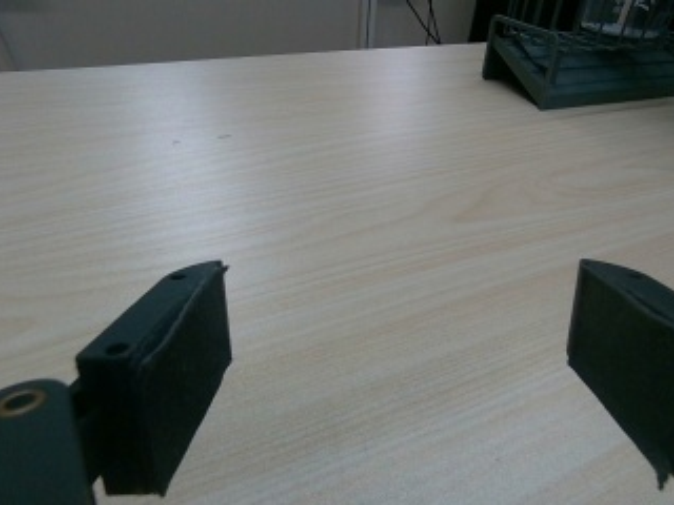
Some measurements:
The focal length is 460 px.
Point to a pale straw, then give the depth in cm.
I'd need a view that shows the pale straw, and this one doesn't.
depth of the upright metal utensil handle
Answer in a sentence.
I can't find the upright metal utensil handle in this picture.
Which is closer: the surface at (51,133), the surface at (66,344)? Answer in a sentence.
I'd say the surface at (66,344).
